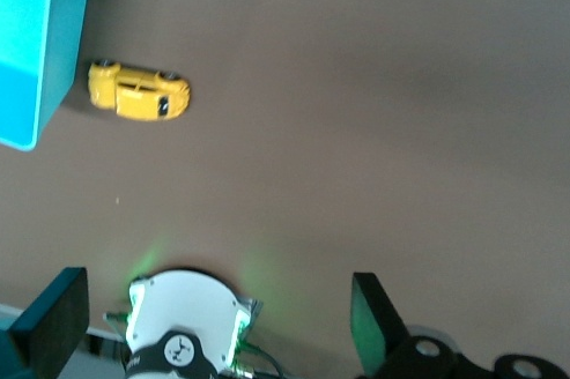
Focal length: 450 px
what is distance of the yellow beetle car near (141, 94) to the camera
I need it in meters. 0.446 m
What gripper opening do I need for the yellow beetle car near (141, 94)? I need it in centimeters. 5.0 cm
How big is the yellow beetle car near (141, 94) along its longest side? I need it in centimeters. 10.5 cm
